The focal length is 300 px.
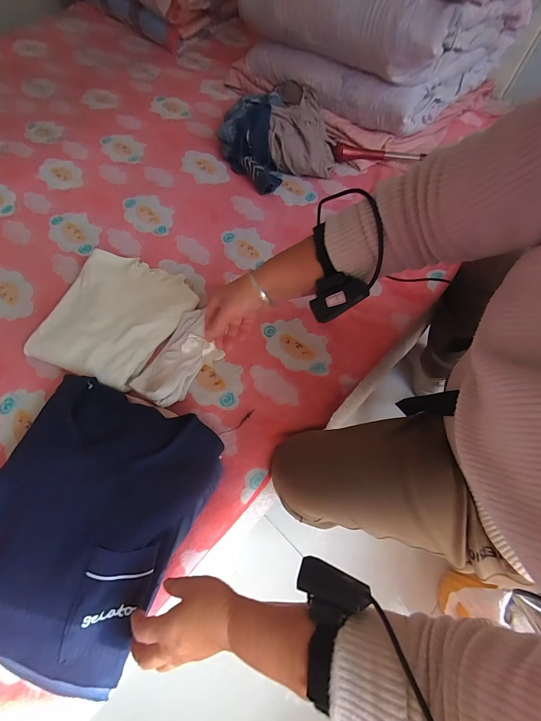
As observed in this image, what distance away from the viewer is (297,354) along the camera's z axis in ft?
1.990

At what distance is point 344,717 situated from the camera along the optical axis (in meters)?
0.245

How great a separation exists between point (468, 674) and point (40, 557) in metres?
0.471

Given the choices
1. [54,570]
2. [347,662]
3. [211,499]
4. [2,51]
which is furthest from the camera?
[2,51]

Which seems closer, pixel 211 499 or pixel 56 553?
pixel 56 553

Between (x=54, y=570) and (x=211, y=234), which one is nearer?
(x=54, y=570)

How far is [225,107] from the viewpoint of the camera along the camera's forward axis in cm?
95.8

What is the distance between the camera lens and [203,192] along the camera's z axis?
2.615 ft

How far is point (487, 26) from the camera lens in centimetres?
76.1

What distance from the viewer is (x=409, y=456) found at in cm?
41.7

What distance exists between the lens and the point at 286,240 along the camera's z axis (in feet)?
2.421

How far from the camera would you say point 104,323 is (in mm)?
609

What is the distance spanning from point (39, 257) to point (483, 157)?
0.860 m

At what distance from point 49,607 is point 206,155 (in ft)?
3.275

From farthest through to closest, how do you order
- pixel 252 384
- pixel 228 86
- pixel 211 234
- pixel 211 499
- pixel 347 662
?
pixel 228 86, pixel 211 234, pixel 252 384, pixel 211 499, pixel 347 662

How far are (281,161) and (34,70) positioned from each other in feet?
3.323

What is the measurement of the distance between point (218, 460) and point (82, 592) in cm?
23.0

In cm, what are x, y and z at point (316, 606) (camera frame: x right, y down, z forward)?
(4.6, 24.2, 29.6)

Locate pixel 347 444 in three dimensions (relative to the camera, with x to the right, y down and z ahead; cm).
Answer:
(11.4, 12.4, 44.5)

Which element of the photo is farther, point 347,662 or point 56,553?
point 56,553

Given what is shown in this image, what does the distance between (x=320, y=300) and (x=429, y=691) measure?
363mm

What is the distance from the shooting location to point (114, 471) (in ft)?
1.397

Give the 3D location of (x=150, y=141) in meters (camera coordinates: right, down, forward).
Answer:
(-0.345, -0.634, 0.869)
